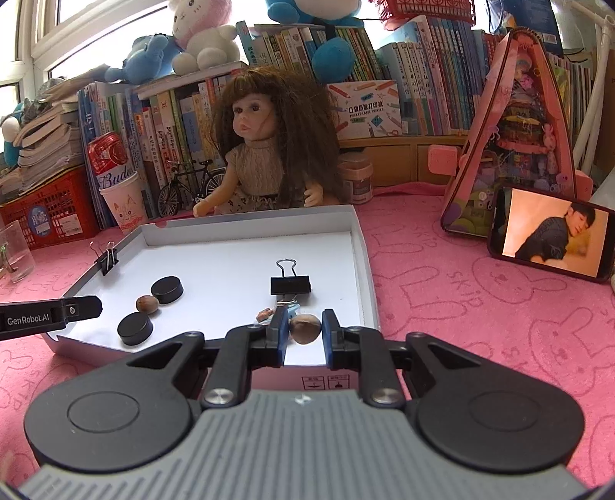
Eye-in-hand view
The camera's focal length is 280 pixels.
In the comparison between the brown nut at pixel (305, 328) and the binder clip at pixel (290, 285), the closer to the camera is the brown nut.
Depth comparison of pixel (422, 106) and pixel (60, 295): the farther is pixel (422, 106).
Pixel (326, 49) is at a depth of 0.39 meters.
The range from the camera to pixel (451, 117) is 0.44 meters.
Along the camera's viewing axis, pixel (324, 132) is 0.35 meters out.
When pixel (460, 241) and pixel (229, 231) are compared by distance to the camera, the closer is pixel (460, 241).
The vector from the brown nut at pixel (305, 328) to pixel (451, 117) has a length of 0.50 meters.
